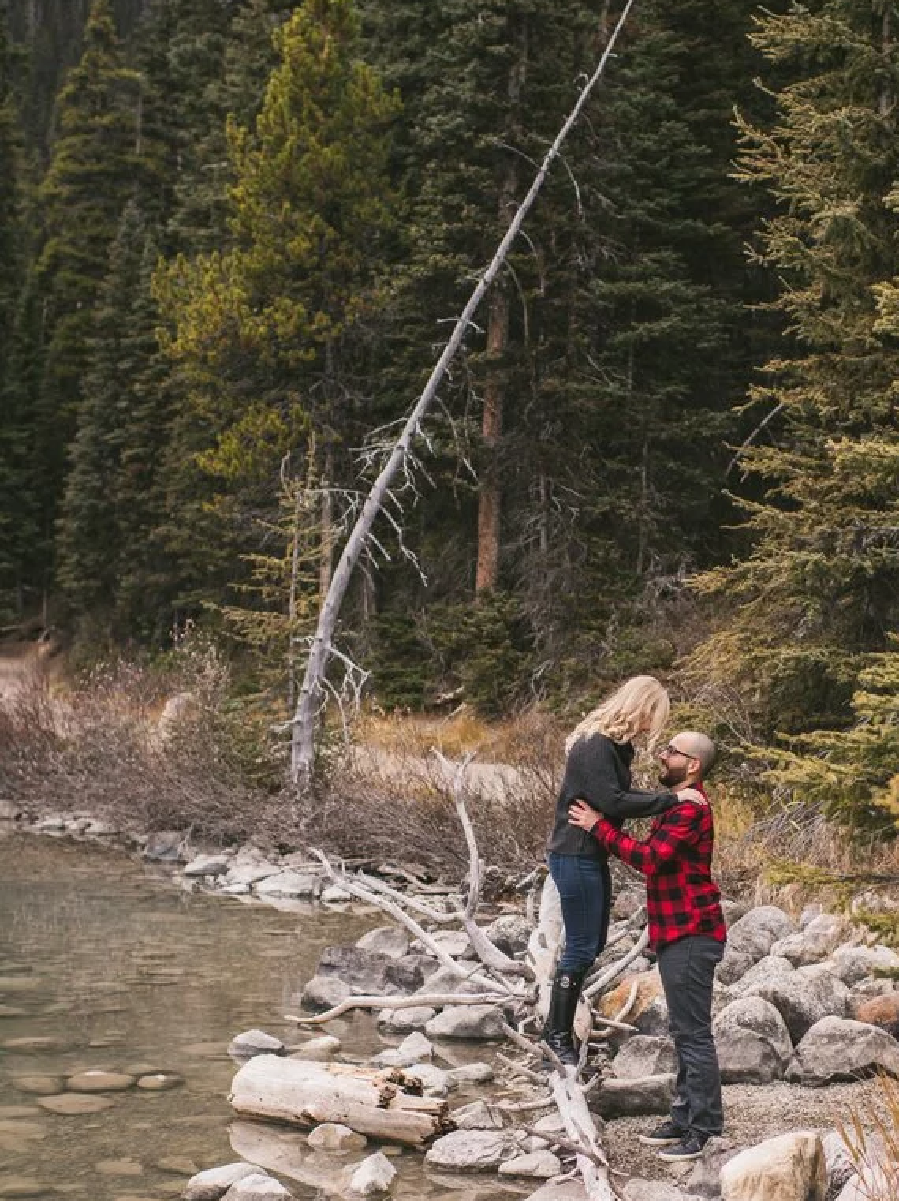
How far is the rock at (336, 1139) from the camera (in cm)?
670.7
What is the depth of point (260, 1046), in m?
8.180
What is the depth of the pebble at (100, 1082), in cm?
752.3
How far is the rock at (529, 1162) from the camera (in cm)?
635.9
